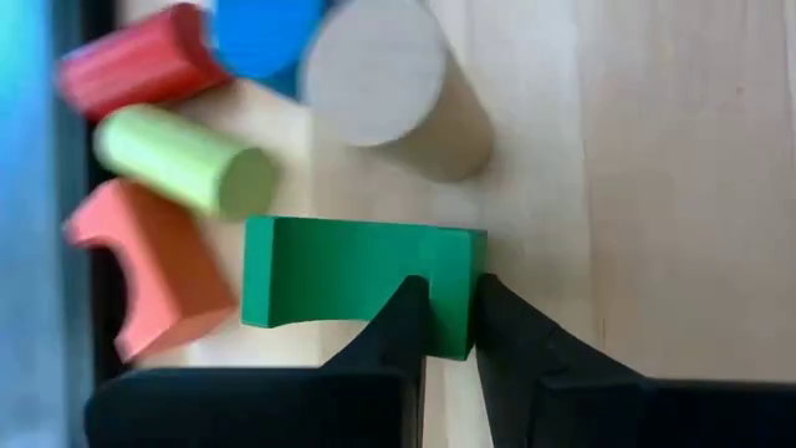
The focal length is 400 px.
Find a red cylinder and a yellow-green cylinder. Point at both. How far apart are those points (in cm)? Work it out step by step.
Red cylinder: at (147, 64), depth ≈ 14.6 cm
Yellow-green cylinder: at (200, 167), depth ≈ 13.3 cm
Offset in the image plane ≈ 4.8 cm
Depth offset = 14.6 - 13.3 = 1.3 cm
Straight-line distance = √(offset in the image plane² + depth offset²) = √(4.8² + 1.3²) = 5.0 cm
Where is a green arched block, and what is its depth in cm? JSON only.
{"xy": [327, 266], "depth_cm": 11.1}
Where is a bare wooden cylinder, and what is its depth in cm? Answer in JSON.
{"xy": [388, 91], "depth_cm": 7.5}
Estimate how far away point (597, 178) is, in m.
0.117
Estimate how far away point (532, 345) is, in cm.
6.7
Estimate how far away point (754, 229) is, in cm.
10.4
